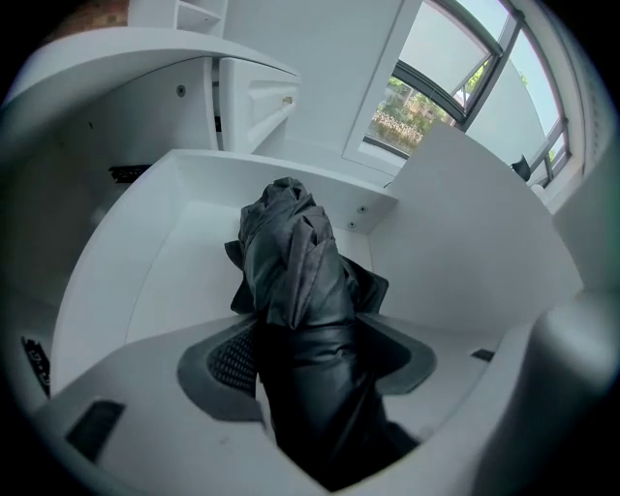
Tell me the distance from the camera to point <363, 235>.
Somewhere near 9 in.
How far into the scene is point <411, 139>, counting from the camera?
It's about 40 in away.
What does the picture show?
A fisheye view of a bundled piece of black fabric held over an open white drawer, with a window in the background.
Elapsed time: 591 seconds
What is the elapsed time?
The elapsed time is 591 seconds.
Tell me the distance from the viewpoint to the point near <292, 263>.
It's 4 in away.
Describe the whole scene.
A crumpled, shiny black fabric bundle is at the centre, in front of an open white drawer. White furniture with a small cabinet door stands behind it on the left. On the right, a dark-framed window shows greenery outside.
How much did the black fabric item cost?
I can't tell its price from the photo.
